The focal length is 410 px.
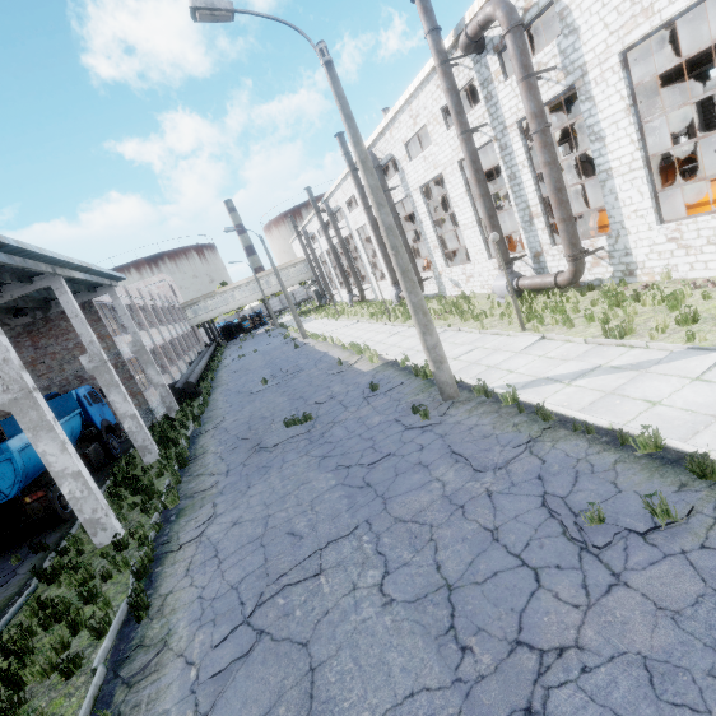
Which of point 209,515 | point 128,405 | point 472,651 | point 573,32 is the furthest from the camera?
point 128,405

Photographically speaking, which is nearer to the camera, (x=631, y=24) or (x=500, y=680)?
(x=500, y=680)

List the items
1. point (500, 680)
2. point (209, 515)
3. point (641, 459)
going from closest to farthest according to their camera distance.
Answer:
point (500, 680), point (641, 459), point (209, 515)

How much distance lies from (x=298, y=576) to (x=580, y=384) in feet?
22.8

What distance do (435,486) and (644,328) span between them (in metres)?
7.26

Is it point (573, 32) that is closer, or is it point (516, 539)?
point (516, 539)

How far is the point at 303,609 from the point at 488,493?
3.34m

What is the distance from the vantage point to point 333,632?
5410mm

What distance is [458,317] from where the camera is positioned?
1955cm

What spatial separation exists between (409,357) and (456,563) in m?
11.1

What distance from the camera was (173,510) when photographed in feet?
37.0

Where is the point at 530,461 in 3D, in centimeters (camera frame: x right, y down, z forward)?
(302, 181, 706)

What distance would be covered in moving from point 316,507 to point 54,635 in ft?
17.6

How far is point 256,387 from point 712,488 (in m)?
20.0

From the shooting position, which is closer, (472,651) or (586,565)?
(472,651)

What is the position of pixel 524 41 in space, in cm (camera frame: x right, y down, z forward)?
(539, -1026, 1289)

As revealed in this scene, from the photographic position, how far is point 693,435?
20.0ft

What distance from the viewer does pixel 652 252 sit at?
1301 centimetres

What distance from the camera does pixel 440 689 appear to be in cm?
421

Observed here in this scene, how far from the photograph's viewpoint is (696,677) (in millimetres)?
3456

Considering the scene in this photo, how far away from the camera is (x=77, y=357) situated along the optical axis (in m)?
22.2

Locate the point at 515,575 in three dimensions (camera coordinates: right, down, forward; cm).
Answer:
(197, 271, 509)

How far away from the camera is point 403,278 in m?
10.1
